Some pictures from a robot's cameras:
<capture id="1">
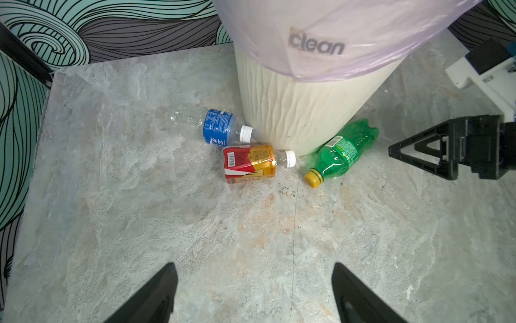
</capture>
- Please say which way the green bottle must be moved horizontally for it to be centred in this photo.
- Left.
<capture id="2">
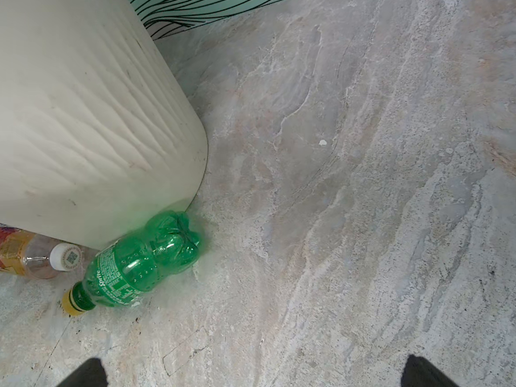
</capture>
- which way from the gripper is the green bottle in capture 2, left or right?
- Left.
